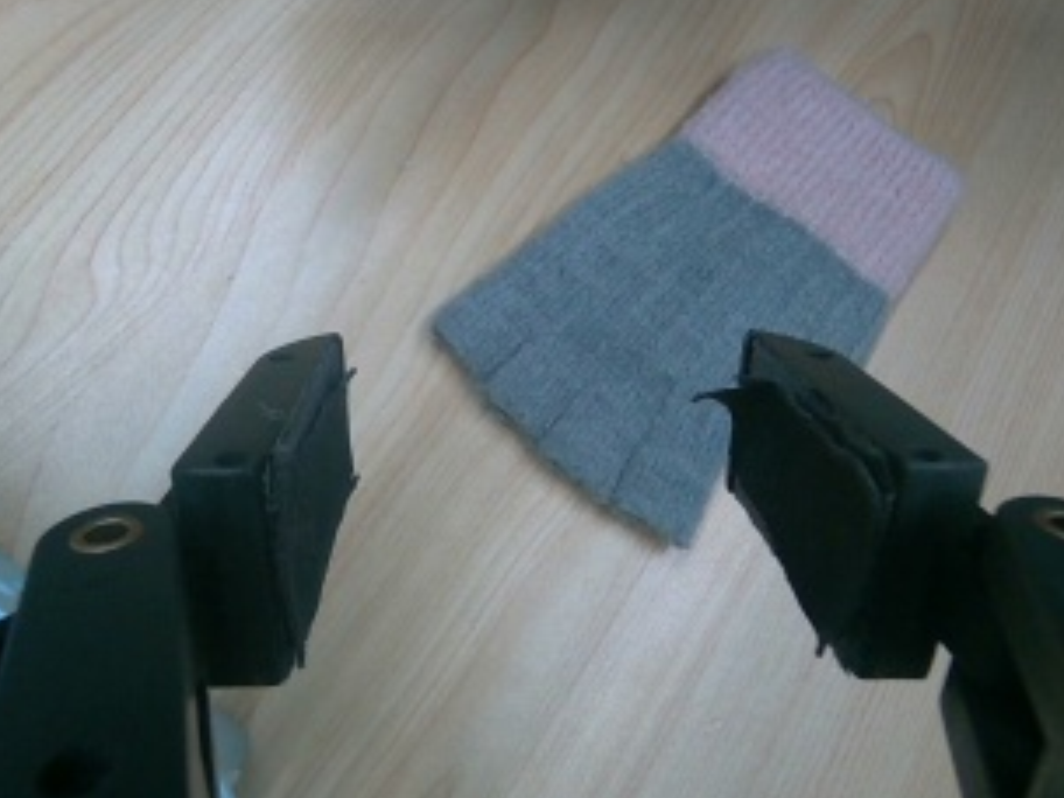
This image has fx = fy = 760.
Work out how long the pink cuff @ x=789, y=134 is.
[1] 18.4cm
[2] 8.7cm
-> [2] 8.7cm
